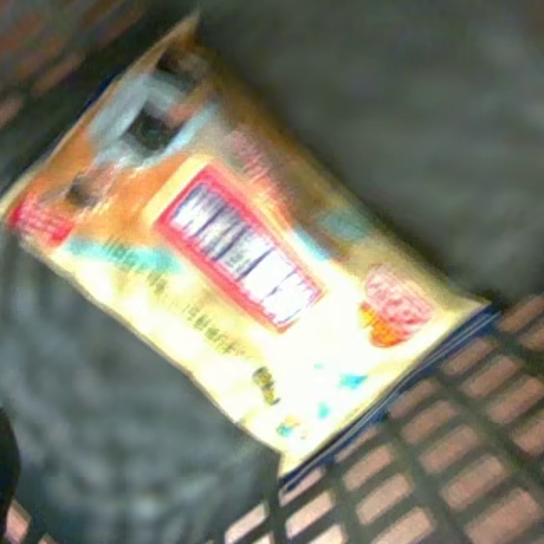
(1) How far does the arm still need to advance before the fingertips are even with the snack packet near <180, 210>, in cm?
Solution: 16.8
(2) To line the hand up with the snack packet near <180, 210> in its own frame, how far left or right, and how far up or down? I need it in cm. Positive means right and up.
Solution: (-5.1, -2.8)
